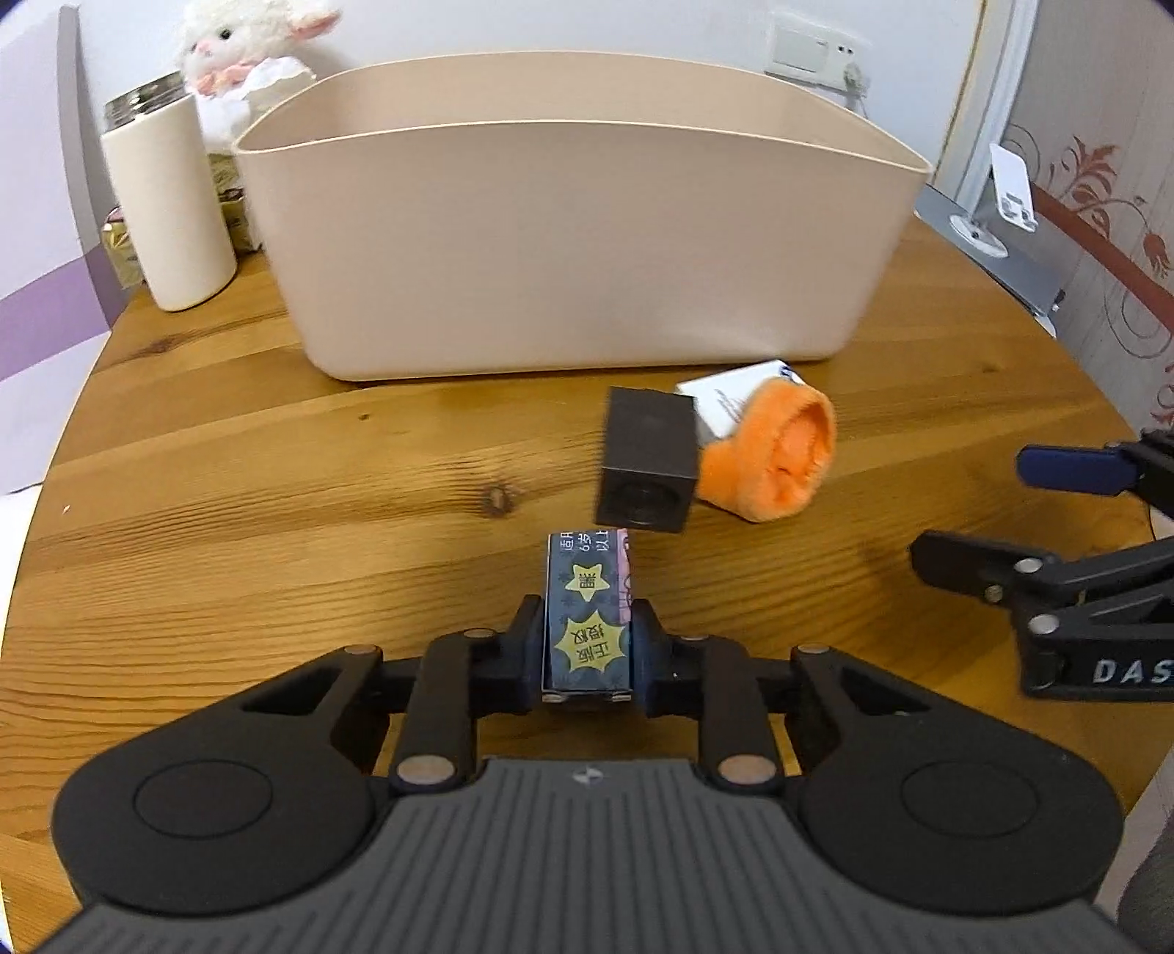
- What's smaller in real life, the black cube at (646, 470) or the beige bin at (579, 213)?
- the black cube
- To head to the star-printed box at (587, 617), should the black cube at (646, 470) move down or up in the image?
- down
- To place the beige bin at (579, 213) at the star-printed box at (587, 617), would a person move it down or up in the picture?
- down
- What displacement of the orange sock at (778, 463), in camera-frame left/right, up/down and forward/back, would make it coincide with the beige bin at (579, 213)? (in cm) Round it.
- 7 cm to the left; 8 cm up; 2 cm back
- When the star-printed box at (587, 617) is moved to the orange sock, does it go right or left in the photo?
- right
